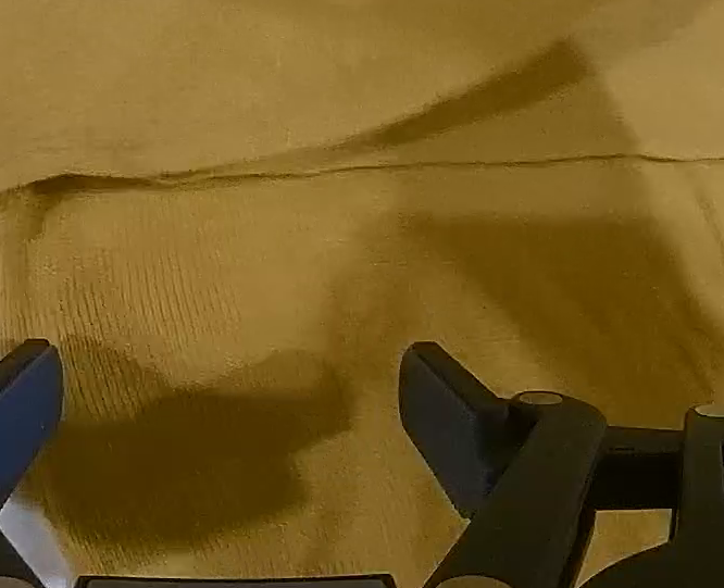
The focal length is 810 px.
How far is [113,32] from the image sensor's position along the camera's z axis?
0.613 ft

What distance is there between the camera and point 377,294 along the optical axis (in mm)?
184

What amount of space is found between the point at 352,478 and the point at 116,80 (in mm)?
106

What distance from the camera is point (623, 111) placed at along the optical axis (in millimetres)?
238

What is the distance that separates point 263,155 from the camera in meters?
0.186

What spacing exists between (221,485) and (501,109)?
129 mm

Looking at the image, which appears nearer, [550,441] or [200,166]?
[550,441]

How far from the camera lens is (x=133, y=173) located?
0.562 ft

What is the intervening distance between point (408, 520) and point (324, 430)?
0.026 m

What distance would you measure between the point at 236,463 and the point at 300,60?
10.5 cm

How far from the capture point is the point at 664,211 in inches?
8.99

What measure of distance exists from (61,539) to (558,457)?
93 mm

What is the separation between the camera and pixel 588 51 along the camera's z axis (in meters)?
0.246

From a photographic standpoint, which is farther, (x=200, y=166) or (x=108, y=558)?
(x=200, y=166)

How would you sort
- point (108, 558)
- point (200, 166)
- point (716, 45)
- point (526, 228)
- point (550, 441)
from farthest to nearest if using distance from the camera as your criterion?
point (716, 45) > point (526, 228) > point (200, 166) > point (108, 558) > point (550, 441)

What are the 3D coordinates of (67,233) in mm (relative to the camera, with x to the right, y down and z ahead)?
(-61, -12, 162)

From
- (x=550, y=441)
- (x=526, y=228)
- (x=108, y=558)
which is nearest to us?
(x=550, y=441)

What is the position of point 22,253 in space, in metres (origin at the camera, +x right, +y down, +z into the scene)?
(-0.069, -0.007, 0.156)

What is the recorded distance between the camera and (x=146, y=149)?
176 mm

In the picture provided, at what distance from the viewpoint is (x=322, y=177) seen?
192mm

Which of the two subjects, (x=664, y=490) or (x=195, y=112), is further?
(x=195, y=112)

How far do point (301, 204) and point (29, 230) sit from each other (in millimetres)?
62

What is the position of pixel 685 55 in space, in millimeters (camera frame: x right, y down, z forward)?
(116, -79, 262)
